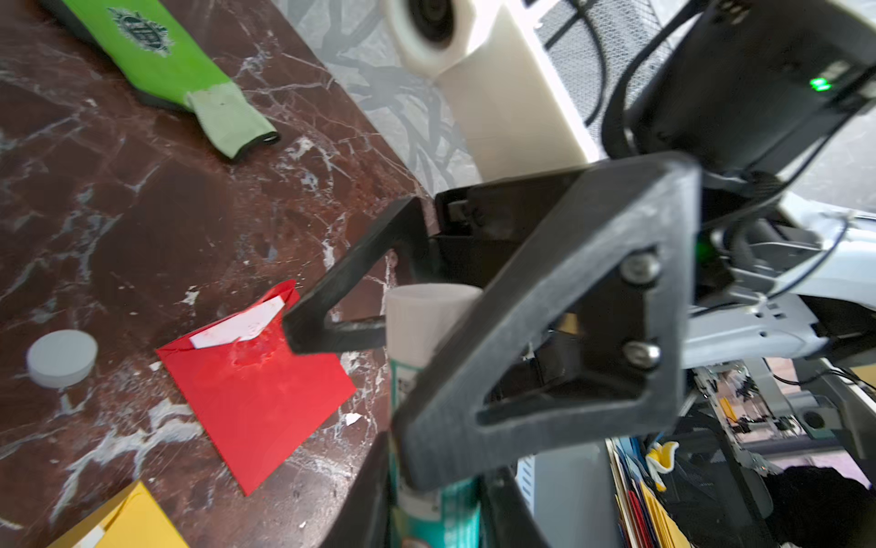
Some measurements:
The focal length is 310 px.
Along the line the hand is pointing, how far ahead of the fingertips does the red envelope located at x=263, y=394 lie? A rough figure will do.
11cm.

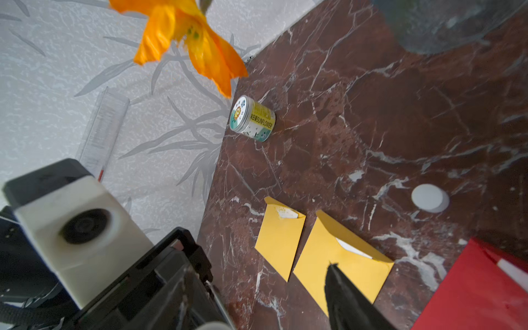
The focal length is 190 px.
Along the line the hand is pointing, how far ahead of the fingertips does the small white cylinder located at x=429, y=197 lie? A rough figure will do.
9cm.

